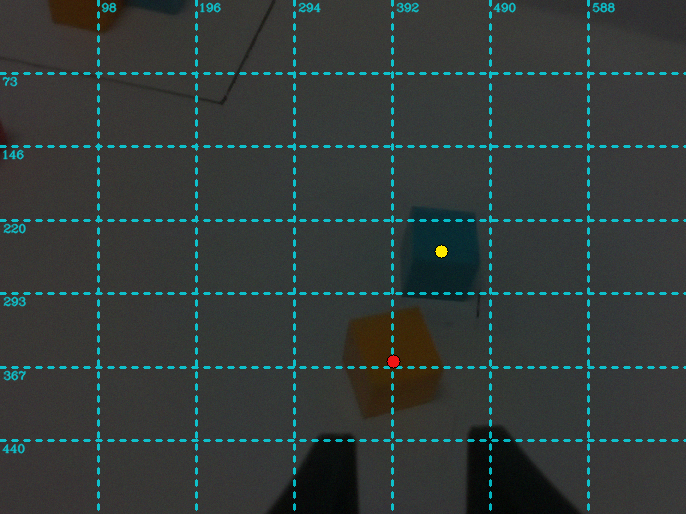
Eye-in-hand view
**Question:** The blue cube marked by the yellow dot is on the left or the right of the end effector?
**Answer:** right

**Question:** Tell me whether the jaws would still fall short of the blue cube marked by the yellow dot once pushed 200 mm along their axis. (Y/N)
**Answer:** Y

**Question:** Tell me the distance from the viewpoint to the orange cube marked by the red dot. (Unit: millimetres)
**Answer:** 367 mm

